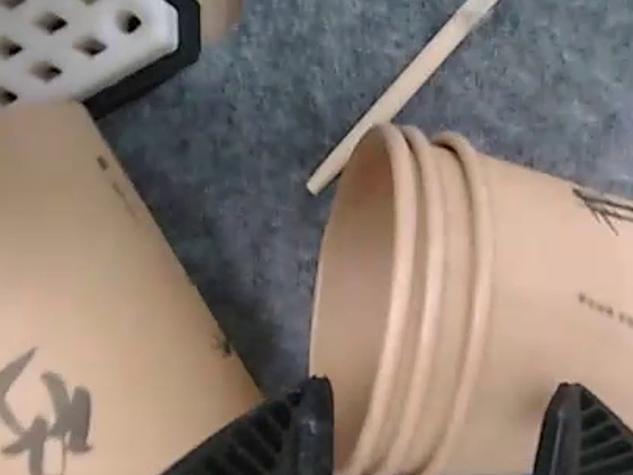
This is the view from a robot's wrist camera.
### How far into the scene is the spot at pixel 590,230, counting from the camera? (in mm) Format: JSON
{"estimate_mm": 140}

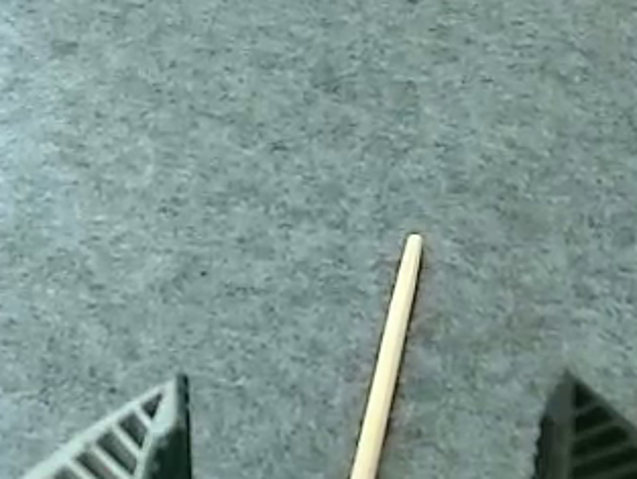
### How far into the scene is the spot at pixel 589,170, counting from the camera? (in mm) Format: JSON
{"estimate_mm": 304}

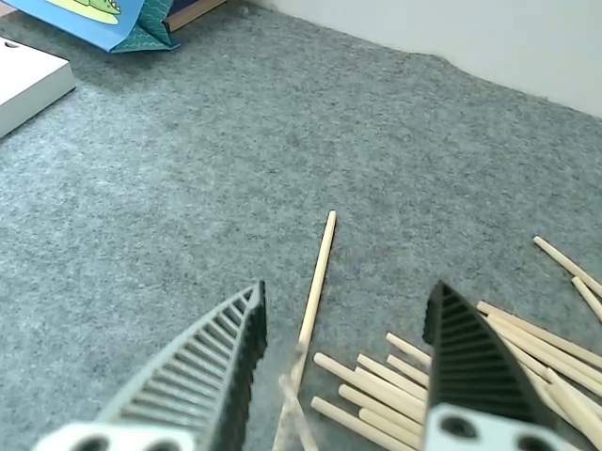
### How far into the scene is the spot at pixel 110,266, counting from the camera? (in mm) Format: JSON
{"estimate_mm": 238}

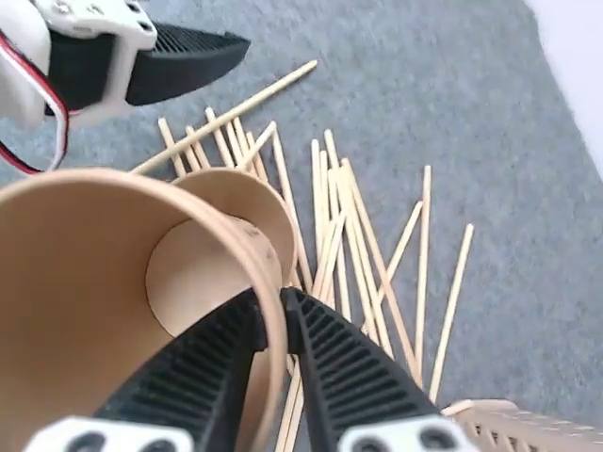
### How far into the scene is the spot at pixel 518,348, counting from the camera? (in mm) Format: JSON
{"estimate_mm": 350}

